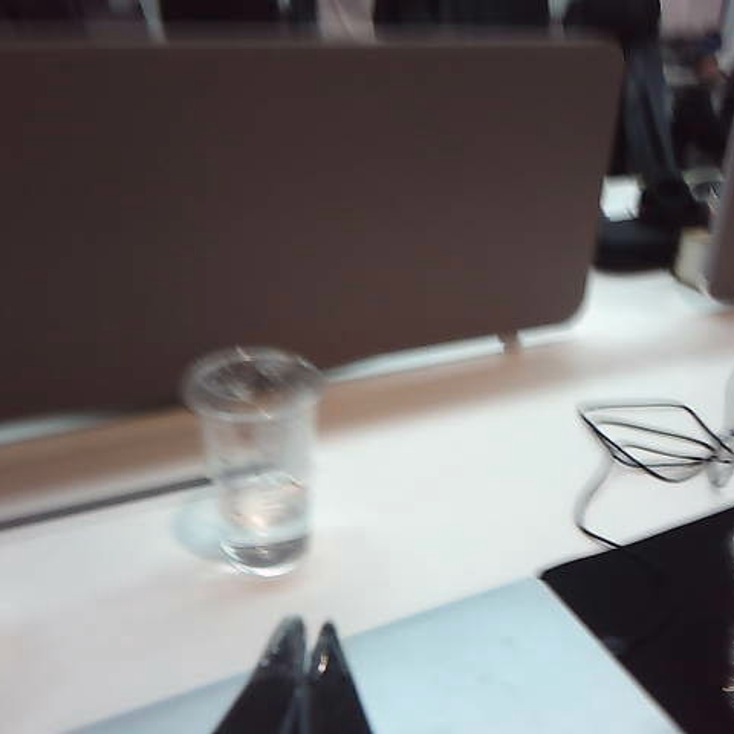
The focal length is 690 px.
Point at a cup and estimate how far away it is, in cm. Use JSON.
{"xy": [254, 396], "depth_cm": 46.3}
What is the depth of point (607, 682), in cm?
41.5
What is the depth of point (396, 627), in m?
0.449
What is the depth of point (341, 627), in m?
0.474
